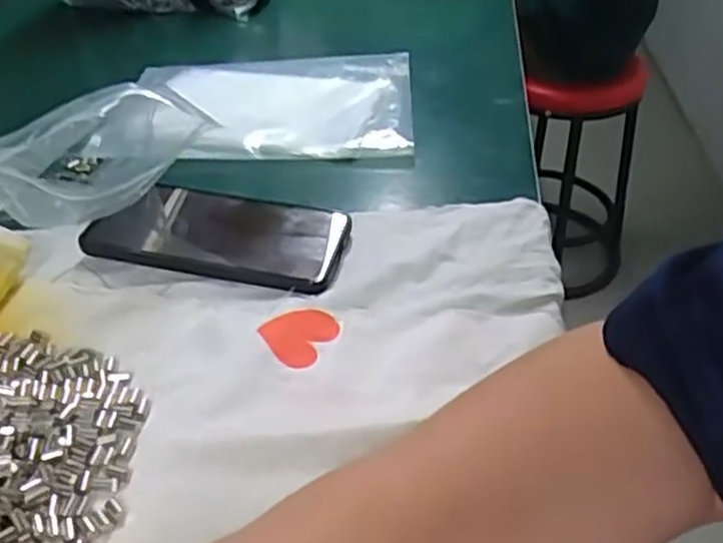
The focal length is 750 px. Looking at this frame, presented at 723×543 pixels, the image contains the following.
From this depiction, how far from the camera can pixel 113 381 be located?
39.3 cm

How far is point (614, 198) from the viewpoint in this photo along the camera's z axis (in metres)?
1.71

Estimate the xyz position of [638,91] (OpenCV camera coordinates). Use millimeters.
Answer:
(515, -334, 1397)

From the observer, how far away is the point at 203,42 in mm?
903

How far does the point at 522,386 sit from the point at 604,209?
1612 mm

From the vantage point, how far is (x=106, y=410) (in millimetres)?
377

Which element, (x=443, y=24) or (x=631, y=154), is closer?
(x=443, y=24)

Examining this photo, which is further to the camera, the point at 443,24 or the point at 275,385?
the point at 443,24

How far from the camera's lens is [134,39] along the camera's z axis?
0.91 metres

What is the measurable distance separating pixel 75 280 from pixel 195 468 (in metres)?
0.17

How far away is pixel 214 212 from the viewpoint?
0.50m

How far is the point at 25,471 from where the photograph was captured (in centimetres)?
33.9

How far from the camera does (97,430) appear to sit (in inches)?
14.41

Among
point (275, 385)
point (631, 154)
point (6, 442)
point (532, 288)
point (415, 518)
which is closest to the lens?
point (415, 518)

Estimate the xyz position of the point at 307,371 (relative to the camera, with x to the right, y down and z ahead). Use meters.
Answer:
(-0.029, 0.053, 0.400)

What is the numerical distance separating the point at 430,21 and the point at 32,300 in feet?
2.16

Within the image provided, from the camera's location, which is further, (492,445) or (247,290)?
(247,290)

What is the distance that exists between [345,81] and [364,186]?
16.7cm

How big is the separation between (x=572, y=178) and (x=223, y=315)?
141.4cm

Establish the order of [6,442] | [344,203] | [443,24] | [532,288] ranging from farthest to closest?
1. [443,24]
2. [344,203]
3. [532,288]
4. [6,442]

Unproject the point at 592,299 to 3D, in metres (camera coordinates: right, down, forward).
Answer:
(0.509, 0.061, 1.657)

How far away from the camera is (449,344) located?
40.9cm

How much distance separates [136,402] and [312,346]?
0.317ft
